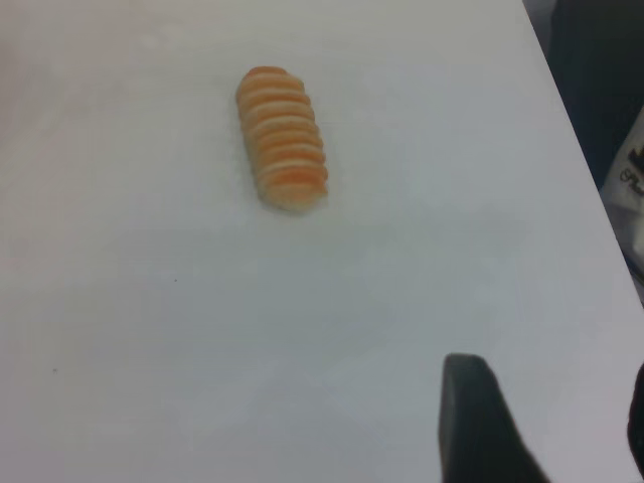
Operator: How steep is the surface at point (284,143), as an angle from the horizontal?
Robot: approx. 4 deg
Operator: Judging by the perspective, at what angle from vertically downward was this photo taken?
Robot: approx. 31 deg
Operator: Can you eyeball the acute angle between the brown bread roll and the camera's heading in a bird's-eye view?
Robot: approx. 18 deg
